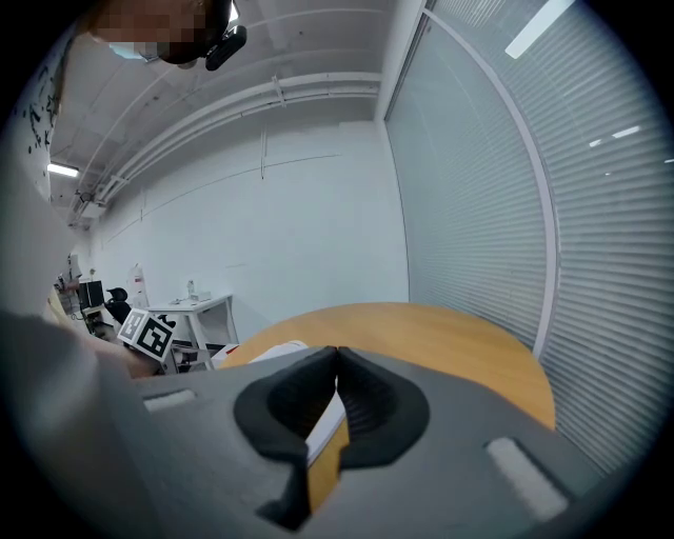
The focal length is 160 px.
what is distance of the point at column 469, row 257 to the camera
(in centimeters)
63.9 centimeters.
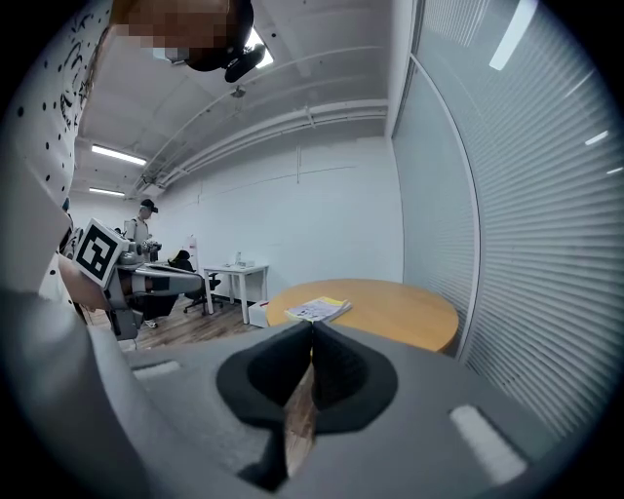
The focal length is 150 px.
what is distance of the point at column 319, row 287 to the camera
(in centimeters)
104.9 centimeters.
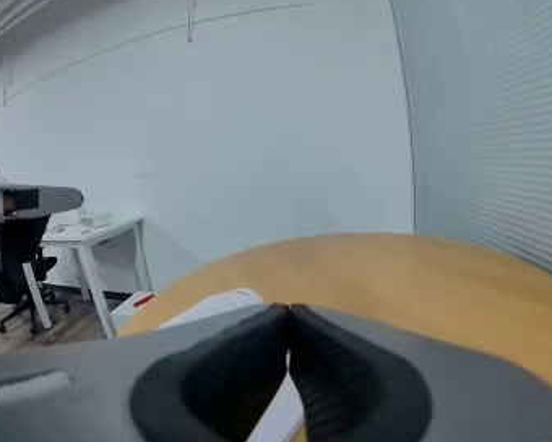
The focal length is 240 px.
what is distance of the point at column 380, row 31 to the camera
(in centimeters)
131.8 centimeters.
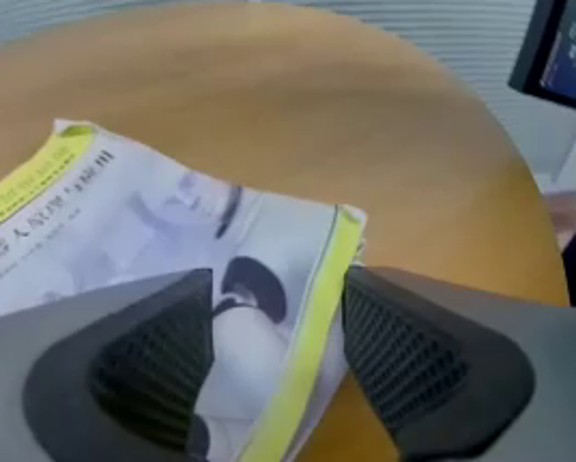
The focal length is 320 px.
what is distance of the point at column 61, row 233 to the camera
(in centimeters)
17.9 centimeters.
